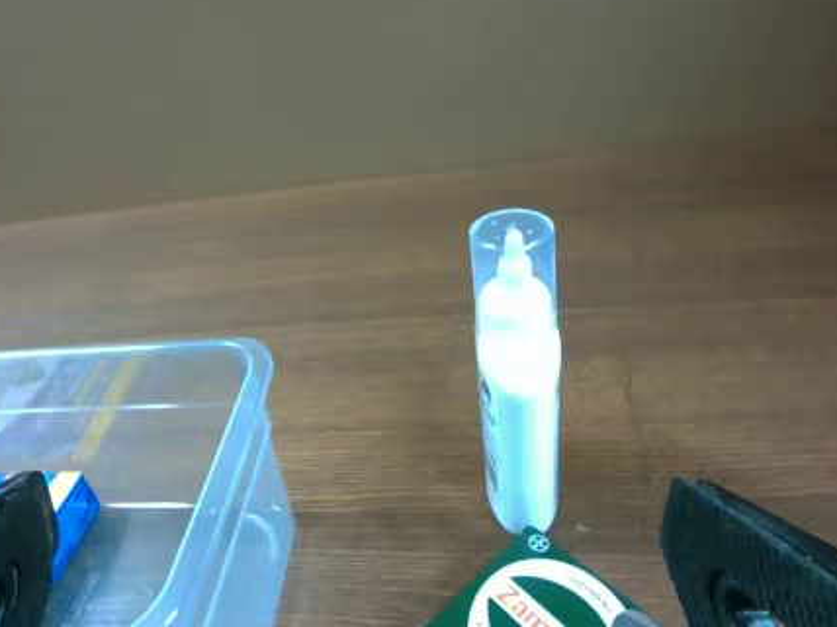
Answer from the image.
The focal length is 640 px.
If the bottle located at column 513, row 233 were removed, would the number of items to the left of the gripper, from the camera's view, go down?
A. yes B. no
B

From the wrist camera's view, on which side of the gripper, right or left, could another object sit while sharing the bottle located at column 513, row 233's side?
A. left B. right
B

